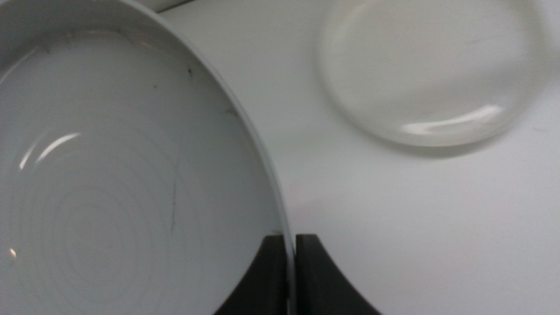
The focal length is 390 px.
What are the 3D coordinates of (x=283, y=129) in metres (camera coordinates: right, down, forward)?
(0.009, -0.028, 0.371)

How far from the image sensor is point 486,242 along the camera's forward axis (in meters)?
0.295

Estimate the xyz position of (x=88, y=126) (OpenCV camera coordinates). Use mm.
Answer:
(-75, -13, 160)

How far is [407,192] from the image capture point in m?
0.321

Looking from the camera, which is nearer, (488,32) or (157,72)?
(157,72)

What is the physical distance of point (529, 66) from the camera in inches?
12.63

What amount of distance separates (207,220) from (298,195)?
203mm

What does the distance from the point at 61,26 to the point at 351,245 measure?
251 millimetres

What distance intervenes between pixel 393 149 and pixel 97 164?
246 mm

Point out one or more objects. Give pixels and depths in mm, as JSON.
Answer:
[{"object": "cream white bowl", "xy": [434, 65], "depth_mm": 344}]

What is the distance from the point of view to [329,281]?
3.42 inches

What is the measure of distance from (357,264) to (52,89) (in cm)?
24.6

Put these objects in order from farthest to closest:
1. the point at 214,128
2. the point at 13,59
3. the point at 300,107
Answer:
the point at 300,107 > the point at 13,59 > the point at 214,128

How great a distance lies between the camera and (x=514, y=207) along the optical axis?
0.296m

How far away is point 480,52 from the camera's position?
0.334m

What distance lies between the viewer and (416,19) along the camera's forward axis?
36.1cm

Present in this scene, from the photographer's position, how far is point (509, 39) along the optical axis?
0.331 meters
